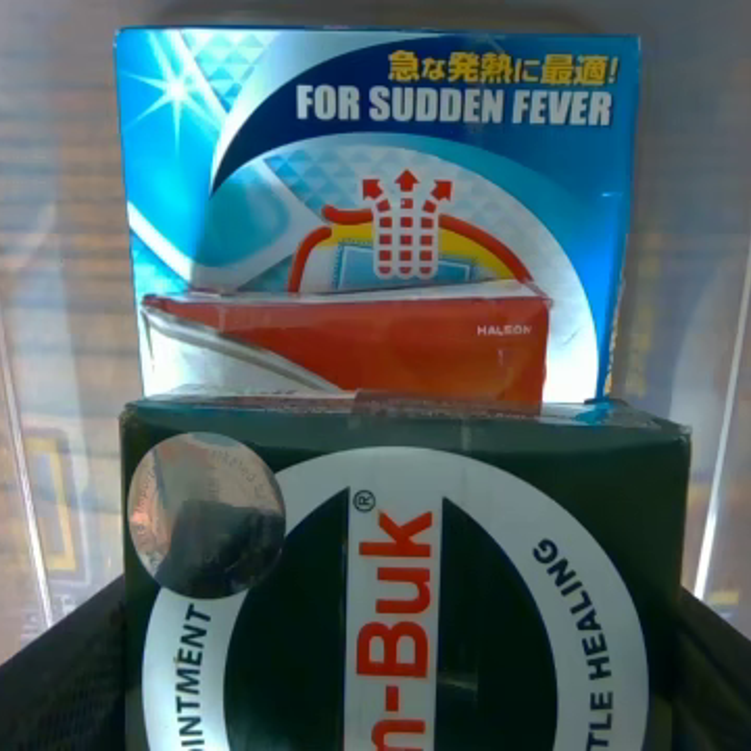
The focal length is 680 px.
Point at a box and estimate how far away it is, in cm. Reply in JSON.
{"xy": [407, 587], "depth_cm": 7.1}
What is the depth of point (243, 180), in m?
0.135
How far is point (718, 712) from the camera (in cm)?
6.6
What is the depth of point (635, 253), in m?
0.174
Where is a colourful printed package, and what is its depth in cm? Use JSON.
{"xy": [355, 159], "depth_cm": 13.5}
